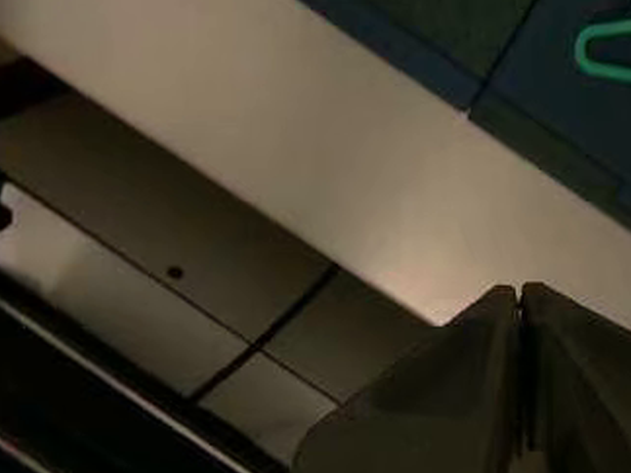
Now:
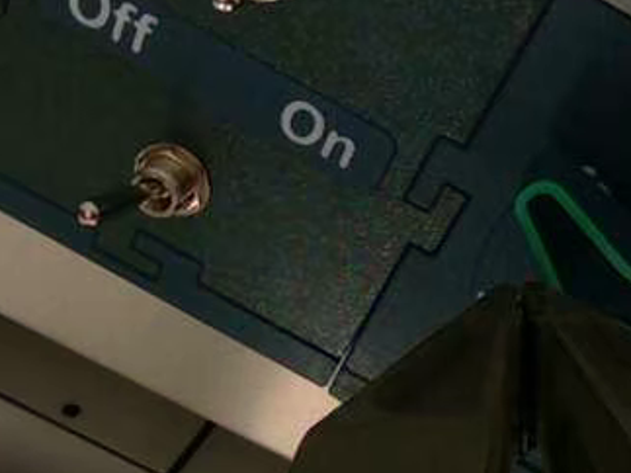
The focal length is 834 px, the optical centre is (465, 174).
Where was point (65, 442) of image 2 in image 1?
[166, 301]
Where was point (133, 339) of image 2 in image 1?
[256, 156]
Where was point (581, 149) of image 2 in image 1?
out of view
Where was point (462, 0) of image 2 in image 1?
out of view
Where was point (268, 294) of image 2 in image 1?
[421, 4]
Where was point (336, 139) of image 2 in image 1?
out of view
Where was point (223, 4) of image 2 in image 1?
out of view
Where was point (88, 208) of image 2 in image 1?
out of view
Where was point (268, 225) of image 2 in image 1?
out of view
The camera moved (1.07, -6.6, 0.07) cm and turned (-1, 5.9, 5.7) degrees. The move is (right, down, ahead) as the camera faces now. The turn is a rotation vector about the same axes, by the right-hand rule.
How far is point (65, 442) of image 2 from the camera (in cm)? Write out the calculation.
Same point in image 1: (166, 301)
Lens distortion: small
Without the rotation = (166, 301) rotated by (1, -5.9, -5.7) degrees = (80, 326)
Shift in y = 326 - 442 = -116 px
Pixels from centre = 326 - 174 = 152 px
Depth = (focal length · move down - pixels from centre · move ahead) / shift = (834 · (-6.6) - 152 · 0.07) / (-116) = (-5504.4 - 10.64) / (-116) = -5515.04 / (-116) = 47.5 cm
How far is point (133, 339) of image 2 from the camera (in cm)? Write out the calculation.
Same point in image 1: (256, 156)
Lens distortion: small
Without the rotation = (256, 156) rotated by (1, -5.9, -5.7) degrees = (160, 167)
Shift in y = 167 - 339 = -172 px
Pixels from centre = 167 - 174 = -7 px
Depth = (focal length · move down - pixels from centre · move ahead) / shift = (834 · (-6.6) - (-7) · 0.07) / (-172) = (-5504.4 - (-0.49)) / (-172) = -5503.91 / (-172) = 32.0 cm
